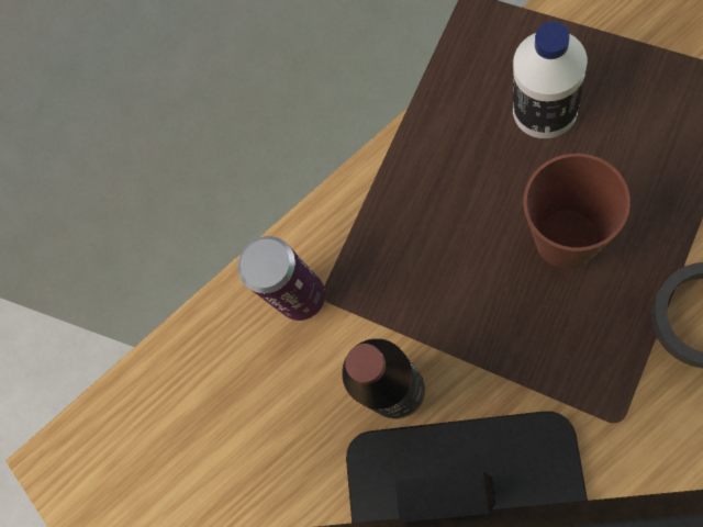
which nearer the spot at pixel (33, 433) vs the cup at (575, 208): cup at (575, 208)
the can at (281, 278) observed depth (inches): 28
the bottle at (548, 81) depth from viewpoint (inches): 29
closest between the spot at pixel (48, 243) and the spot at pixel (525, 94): spot at pixel (525, 94)
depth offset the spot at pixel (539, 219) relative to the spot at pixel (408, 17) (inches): -25
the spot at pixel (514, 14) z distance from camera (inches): 35
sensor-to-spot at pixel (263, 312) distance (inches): 33
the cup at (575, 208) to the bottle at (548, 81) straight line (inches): 5
